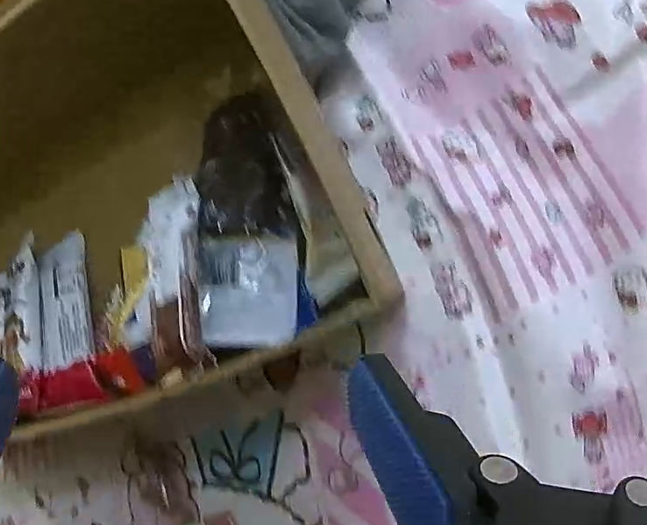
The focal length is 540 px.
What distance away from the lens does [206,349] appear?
0.203m

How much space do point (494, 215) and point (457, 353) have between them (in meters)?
0.063

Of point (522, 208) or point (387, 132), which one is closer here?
point (522, 208)

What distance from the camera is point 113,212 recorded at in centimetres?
29.1

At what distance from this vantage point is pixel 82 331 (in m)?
0.266

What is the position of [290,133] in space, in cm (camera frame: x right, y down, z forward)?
(-1.3, -5.5, 22.7)

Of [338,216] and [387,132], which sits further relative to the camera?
[387,132]

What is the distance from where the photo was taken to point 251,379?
26.2 cm

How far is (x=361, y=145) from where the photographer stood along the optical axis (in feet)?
0.915

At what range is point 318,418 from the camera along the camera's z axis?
0.794 ft

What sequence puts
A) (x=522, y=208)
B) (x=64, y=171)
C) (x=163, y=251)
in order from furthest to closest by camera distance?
(x=64, y=171) > (x=522, y=208) > (x=163, y=251)

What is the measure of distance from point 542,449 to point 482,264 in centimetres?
8.4

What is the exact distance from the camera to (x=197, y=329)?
0.208 meters

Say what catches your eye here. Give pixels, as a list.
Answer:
- pink cartoon-print bed sheet (640,77)

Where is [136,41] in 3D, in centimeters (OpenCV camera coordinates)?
(-9.5, -11.7, 25.6)

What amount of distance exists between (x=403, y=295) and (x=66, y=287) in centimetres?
18.3

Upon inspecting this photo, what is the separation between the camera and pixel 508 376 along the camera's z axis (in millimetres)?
215

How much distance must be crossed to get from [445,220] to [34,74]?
0.730 ft
